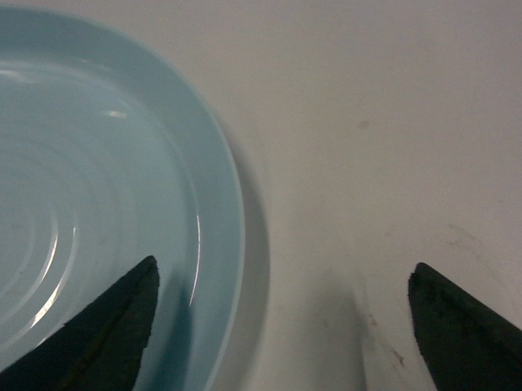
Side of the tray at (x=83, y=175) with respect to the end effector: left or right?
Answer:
Left.
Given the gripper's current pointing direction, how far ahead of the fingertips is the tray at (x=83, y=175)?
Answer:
1.5 inches.
